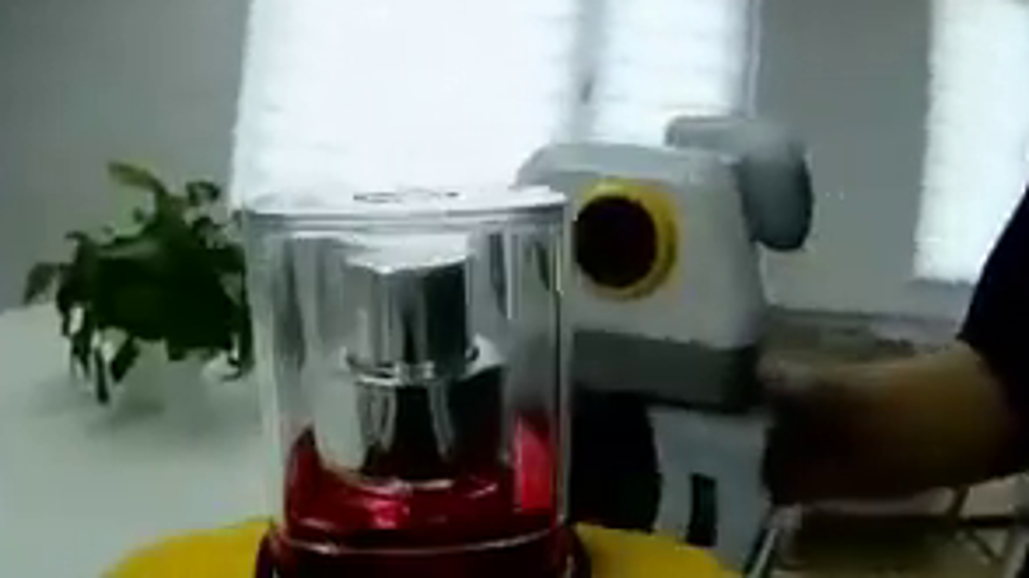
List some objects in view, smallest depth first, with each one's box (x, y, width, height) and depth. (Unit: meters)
1. silver metallic object: [318, 242, 186, 241], 0.078 m
2. green potted plant: [24, 161, 228, 242], 0.970 m

